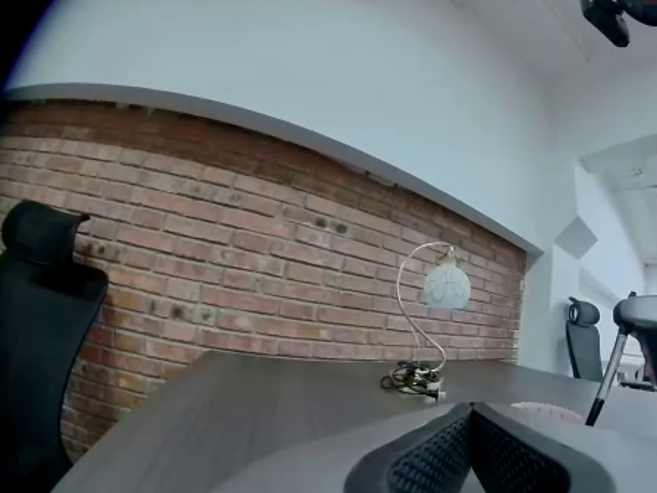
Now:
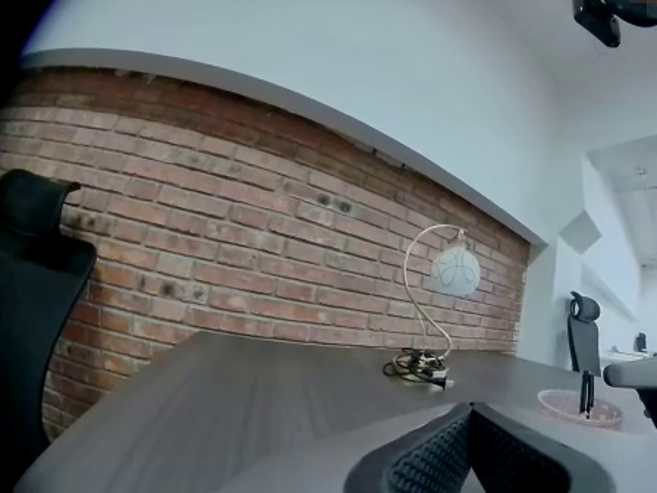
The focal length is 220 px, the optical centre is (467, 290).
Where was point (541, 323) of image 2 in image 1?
[540, 330]
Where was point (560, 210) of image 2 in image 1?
[554, 218]
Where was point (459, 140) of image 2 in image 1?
[449, 156]
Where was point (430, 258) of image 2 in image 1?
[425, 273]
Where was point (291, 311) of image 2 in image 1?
[294, 329]
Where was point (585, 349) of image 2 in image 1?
[585, 354]
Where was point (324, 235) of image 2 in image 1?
[323, 256]
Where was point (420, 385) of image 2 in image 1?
[415, 397]
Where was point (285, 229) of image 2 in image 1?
[285, 252]
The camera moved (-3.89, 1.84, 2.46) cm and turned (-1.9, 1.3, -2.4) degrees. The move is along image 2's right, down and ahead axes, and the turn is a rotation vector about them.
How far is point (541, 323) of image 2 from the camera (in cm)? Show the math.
Same point in image 1: (540, 330)
Lens distortion: small
Without the rotation = (540, 330) rotated by (1.9, -1.3, 2.4) degrees = (533, 325)
Shift in x = 533 − 541 = -8 px, too small to triangulate
Depth by eye ≈ 122.7 cm
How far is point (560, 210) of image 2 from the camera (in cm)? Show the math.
Same point in image 1: (554, 218)
Lens distortion: too large to triangulate
Depth by eye ≈ 125.2 cm
